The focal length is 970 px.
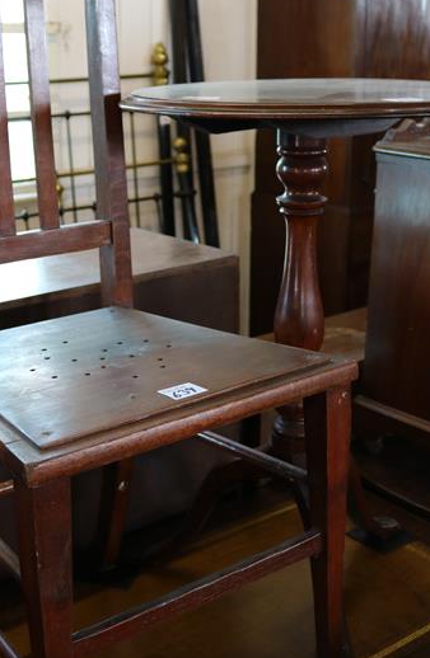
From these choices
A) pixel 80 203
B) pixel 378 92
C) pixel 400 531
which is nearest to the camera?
pixel 378 92

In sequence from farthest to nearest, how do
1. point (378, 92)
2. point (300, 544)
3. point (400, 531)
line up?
point (400, 531), point (378, 92), point (300, 544)

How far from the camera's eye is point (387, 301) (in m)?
2.06

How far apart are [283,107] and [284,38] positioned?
2250mm

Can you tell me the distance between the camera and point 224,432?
1.93 metres

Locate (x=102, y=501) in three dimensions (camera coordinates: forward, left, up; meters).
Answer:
(1.67, 0.20, -0.30)

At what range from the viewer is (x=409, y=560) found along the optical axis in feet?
5.70

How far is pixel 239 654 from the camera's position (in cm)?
147

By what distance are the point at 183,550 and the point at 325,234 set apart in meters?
1.94

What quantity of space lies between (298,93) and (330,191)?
193cm

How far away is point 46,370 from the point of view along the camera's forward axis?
4.05ft

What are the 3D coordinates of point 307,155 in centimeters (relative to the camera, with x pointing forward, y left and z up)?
(161, -15, 29)

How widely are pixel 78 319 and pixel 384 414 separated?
34.7 inches

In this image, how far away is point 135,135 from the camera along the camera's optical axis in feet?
10.9

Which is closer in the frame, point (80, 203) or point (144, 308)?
point (144, 308)

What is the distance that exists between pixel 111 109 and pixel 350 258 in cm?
203

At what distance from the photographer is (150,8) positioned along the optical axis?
3.29 metres

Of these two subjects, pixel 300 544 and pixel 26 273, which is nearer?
pixel 300 544

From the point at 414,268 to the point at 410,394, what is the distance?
27 centimetres

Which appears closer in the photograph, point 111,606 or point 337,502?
point 337,502

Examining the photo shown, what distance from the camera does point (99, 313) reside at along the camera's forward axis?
1498 mm

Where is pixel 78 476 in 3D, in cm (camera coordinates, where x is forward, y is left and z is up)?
(170, 24, -26)

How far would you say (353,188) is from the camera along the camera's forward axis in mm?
3355
